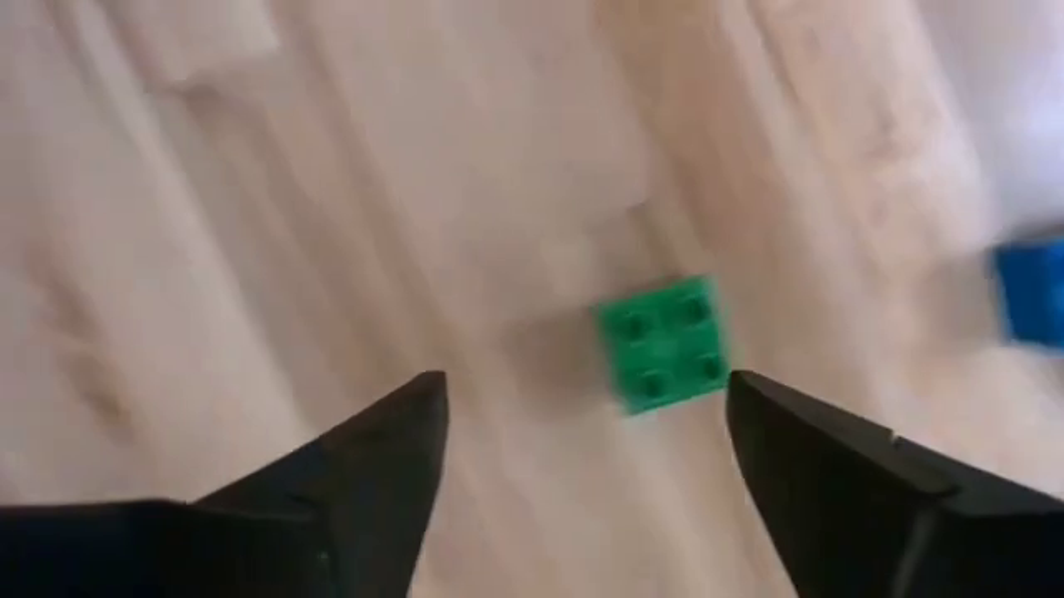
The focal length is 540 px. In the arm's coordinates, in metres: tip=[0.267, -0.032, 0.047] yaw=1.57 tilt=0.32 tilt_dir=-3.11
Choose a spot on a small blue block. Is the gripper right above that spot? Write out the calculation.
Small blue block: pixel (1028, 259)
Where the gripper would land: (579, 351)
Gap right in the image ~ 0.134 m
Gap up in the image ~ 0.029 m
Image right, in the arm's axes = (cos(yaw), sin(yaw)) = (cos(1.57), sin(1.57)) = (0.001, 1.000)
Image up, in the arm's axes = (-sin(yaw), cos(yaw)) = (-1.000, 0.001)
Move = gap right * image right + gap up * image up = 0.134 * (0.001, 1.000) + 0.029 * (-1.000, 0.001) = (-0.029, 0.134) m
New position = tip + move = (0.267, -0.032) + (-0.029, 0.134) = (0.238, 0.102) m
Length of the move = sqrt((-0.029)**2 + 0.134**2) = 0.137 m
Lined up (within 0.02 m)? 0.137 >= 0.02, so no
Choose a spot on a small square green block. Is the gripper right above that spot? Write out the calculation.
Small square green block: pixel (659, 326)
Where the gripper would land: (579, 351)
Gap right in the image ~ 0.023 m
Gap up in the image ~ 0.009 m
Image right, in the arm's axes = (cos(yaw), sin(yaw)) = (cos(1.57), sin(1.57)) = (0.001, 1.000)
Image up, in the arm's axes = (-sin(yaw), cos(yaw)) = (-1.000, 0.001)
Move = gap right * image right + gap up * image up = 0.023 * (0.001, 1.000) + 0.009 * (-1.000, 0.001) = (-0.009, 0.023) m
New position = tip + move = (0.267, -0.032) + (-0.009, 0.023) = (0.258, -0.009) m
Length of the move = sqrt((-0.009)**2 + 0.023**2) = 0.025 m
Lined up (within 0.02 m)? 0.025 >= 0.02, so no
